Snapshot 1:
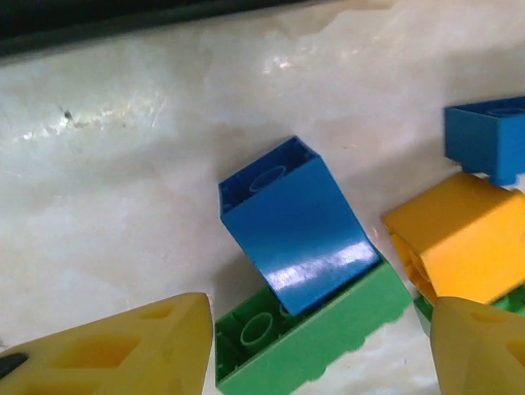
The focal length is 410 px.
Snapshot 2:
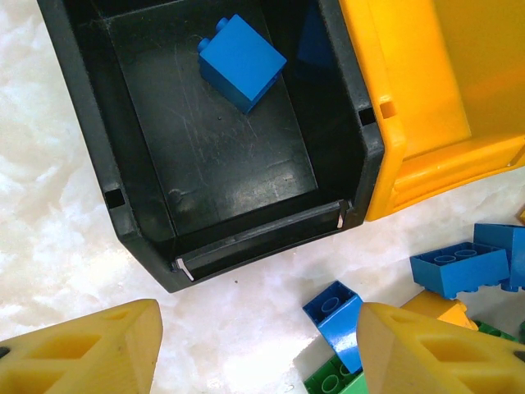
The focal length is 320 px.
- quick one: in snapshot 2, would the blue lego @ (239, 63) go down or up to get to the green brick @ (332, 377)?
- Down.
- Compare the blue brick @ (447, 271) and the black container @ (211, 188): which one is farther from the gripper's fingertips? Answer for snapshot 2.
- The blue brick.
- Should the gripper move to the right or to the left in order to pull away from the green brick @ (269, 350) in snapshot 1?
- Right.
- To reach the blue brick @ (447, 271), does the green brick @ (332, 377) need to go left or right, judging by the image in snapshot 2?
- Right.
